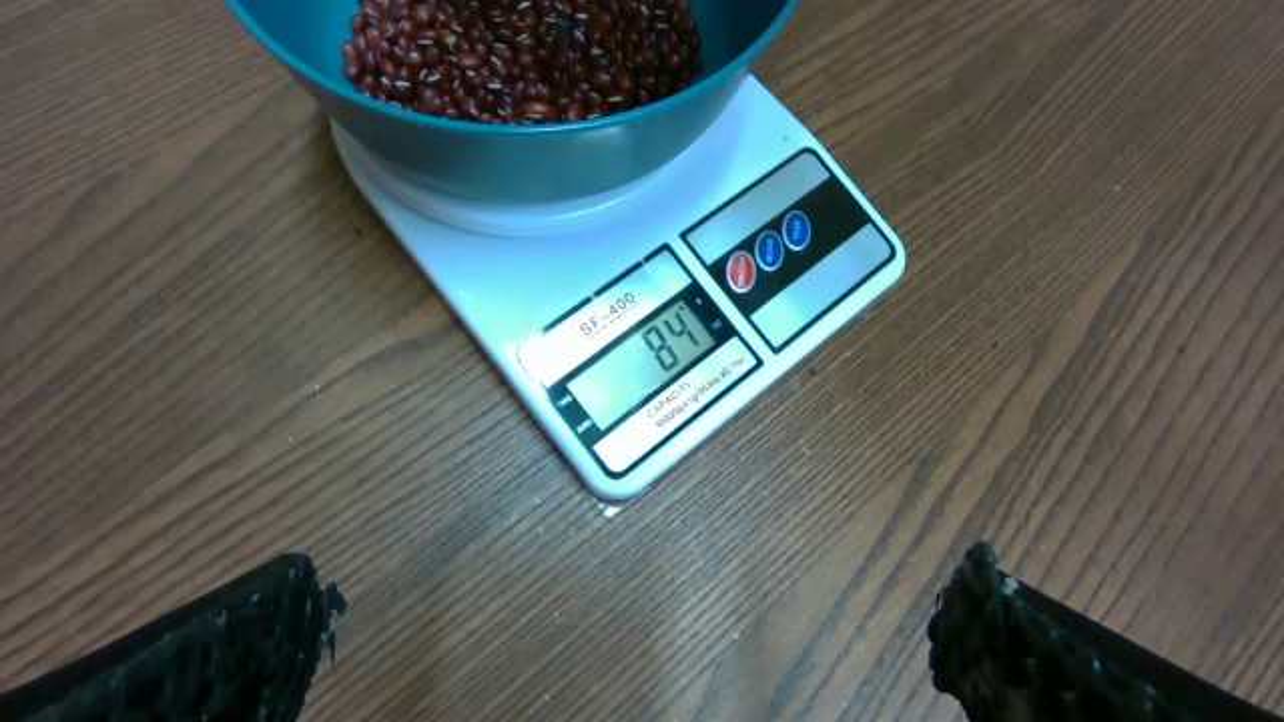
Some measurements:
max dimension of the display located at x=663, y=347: 5.0cm
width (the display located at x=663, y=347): 2.0cm
